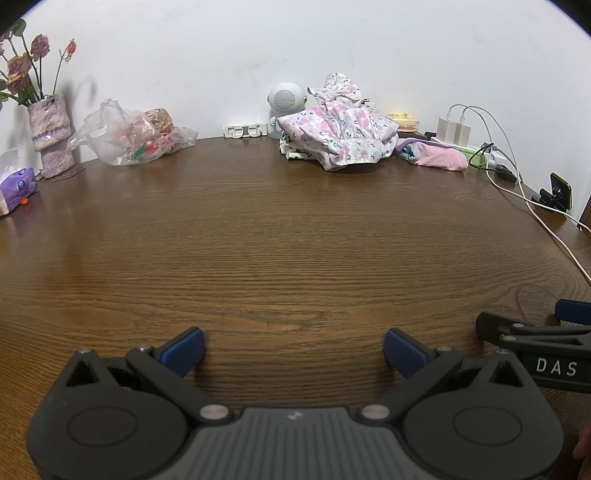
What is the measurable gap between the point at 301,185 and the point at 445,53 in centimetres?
59.6

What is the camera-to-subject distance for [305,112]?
0.396m

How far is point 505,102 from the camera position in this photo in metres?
0.516

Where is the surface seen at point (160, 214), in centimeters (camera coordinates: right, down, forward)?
(-15.7, -6.0, 28.5)

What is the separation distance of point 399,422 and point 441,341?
11.8cm

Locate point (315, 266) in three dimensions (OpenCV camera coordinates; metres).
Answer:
(0.015, 0.000, 0.215)

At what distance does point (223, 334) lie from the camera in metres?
0.162

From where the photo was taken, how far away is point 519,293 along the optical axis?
0.614 feet

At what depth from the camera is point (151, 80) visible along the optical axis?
1.665 feet

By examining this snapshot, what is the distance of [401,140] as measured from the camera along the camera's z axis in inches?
18.17

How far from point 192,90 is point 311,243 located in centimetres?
58.0

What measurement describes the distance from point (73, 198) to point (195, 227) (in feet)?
1.053

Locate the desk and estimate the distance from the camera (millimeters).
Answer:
(288,236), 248 millimeters

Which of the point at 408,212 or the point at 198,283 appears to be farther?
the point at 408,212

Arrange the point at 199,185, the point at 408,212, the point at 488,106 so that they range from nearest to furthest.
the point at 408,212, the point at 199,185, the point at 488,106

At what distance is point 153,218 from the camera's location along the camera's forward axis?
279 millimetres

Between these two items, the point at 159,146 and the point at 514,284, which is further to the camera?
the point at 159,146

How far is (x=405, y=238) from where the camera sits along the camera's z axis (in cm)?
24.9
